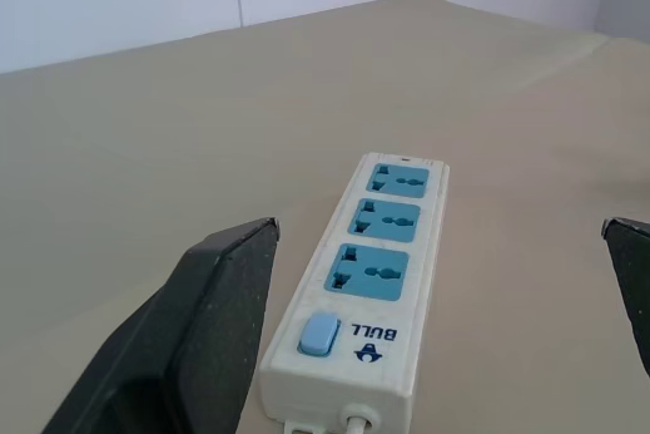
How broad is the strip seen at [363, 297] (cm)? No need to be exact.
~5 cm
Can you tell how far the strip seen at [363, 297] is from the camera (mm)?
~196 mm
